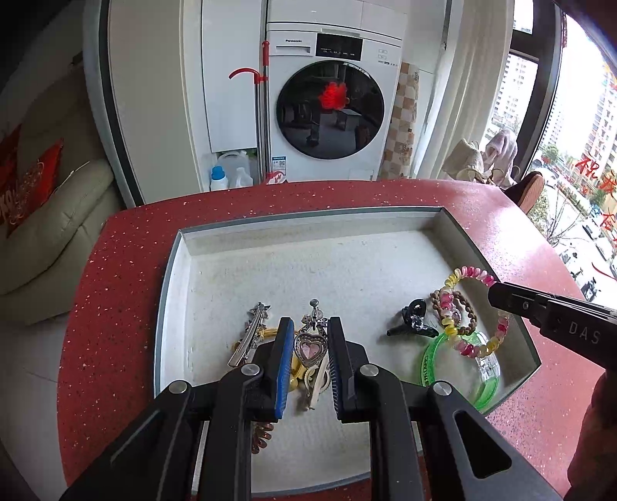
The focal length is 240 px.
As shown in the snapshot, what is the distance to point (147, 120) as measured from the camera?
0.524 metres

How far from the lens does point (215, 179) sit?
936 mm

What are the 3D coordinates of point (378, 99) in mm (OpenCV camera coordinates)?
(312, -756, 873)

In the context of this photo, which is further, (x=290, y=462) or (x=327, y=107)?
(x=327, y=107)

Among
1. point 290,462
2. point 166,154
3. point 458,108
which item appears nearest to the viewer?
point 290,462

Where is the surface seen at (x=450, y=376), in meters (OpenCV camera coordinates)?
(0.112, 0.091, 0.152)

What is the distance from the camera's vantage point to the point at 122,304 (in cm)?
18.0

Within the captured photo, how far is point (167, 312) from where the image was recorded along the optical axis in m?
0.149

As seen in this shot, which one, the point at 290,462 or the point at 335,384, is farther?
the point at 290,462

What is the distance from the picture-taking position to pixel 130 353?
5.94 inches

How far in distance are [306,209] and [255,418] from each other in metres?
0.248

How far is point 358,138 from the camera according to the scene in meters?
1.020

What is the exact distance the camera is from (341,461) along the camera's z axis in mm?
115

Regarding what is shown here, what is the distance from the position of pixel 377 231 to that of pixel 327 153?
95.3 cm

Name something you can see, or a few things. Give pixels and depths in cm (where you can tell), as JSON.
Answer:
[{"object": "pink-and-yellow coil bracelet", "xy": [472, 274]}, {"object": "silver heart hair clip", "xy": [311, 349], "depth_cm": 12.4}, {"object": "green clear bangle", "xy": [459, 370]}, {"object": "shallow grey tray", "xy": [309, 224], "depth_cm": 22.5}, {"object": "brown beaded bracelet", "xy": [469, 312]}, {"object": "silver star hair clip", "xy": [251, 332], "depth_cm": 16.4}]

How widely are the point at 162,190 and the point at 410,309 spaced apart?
0.912 m

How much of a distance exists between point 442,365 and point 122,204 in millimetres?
1153

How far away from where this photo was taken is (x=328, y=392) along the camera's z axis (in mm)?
146
